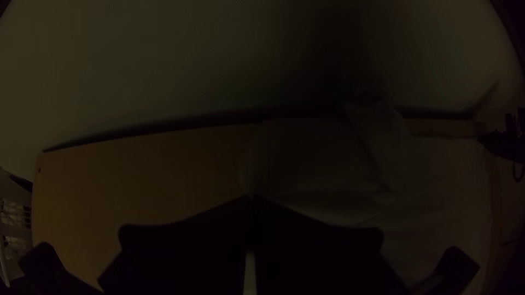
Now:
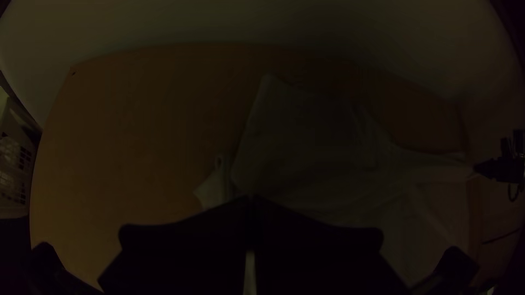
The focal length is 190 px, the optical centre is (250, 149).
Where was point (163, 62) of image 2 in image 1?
[127, 165]
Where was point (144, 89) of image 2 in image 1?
[112, 219]
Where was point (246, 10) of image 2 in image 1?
[238, 58]
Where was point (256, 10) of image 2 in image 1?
[256, 55]
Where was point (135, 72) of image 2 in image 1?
[97, 182]
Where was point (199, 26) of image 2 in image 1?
[166, 95]
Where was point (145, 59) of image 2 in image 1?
[105, 156]
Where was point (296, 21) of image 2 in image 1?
[328, 65]
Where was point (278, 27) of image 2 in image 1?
[298, 77]
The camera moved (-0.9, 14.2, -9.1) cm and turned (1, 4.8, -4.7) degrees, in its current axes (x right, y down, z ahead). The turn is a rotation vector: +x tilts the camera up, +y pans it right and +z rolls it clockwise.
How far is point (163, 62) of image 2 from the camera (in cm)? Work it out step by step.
Same point in image 1: (127, 165)
Lens distortion: too large to triangulate
Depth by eye ≈ 24.4 cm
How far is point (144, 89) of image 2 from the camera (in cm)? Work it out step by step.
Same point in image 1: (112, 219)
Lens distortion: too large to triangulate
Depth by eye ≈ 21.9 cm
